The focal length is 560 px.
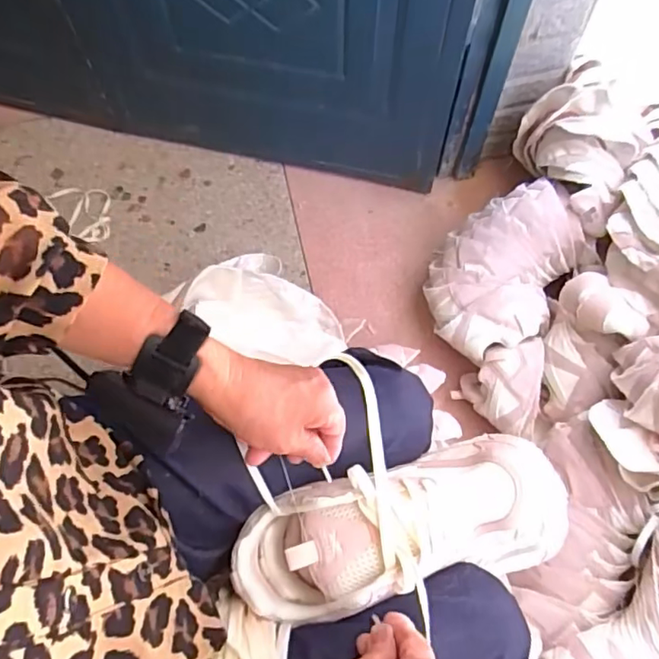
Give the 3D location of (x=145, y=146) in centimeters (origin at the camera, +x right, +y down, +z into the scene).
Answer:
(-37.5, -37.4, 115.1)

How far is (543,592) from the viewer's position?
2.289 feet

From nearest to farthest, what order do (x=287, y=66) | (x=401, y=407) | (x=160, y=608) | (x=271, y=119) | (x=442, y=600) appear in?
(x=160, y=608) < (x=442, y=600) < (x=401, y=407) < (x=287, y=66) < (x=271, y=119)

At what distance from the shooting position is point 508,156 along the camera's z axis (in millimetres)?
1127

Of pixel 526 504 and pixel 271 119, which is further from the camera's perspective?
pixel 271 119

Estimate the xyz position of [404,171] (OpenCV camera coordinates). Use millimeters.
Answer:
(141, -296, 1059)

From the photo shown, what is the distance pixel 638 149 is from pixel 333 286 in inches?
21.61

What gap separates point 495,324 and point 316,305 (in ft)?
0.92

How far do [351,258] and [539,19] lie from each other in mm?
478

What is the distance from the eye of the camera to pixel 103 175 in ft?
3.79

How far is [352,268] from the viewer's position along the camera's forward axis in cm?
103.5

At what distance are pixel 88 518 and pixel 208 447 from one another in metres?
0.11

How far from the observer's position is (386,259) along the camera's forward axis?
40.92 inches

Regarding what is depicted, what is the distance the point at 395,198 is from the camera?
3.612 feet

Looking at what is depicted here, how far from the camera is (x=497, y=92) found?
946 mm

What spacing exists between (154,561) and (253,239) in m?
0.78

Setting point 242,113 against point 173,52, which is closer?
point 173,52

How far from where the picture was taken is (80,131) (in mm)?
1190

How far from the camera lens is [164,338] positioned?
1.104 feet

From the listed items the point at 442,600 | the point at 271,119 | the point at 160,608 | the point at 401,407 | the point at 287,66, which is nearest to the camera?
the point at 160,608

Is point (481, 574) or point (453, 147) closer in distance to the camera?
point (481, 574)

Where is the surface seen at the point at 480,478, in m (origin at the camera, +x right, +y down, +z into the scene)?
(0.120, 0.118, 0.448)

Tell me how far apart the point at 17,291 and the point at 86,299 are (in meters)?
0.03
